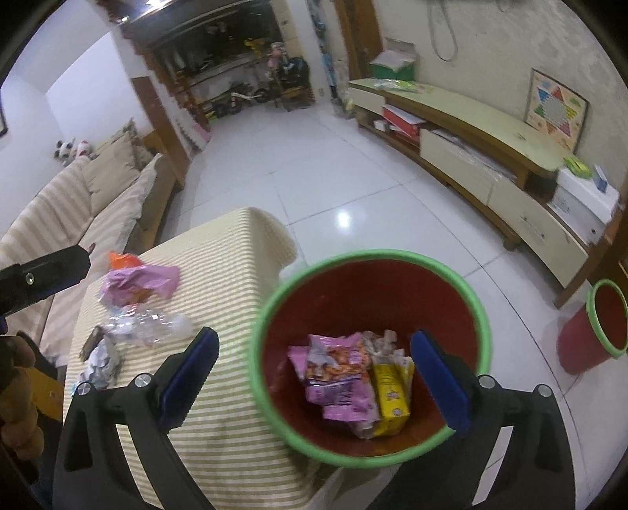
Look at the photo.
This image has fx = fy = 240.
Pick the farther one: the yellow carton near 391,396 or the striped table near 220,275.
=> striped table
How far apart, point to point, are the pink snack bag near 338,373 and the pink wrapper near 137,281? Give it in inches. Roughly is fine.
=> 13
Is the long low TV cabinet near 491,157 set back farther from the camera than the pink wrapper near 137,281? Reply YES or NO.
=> YES.
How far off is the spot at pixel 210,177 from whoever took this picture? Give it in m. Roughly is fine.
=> 1.72
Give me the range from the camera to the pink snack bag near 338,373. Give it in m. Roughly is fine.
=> 0.29
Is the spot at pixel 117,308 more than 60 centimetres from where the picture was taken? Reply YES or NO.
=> NO.
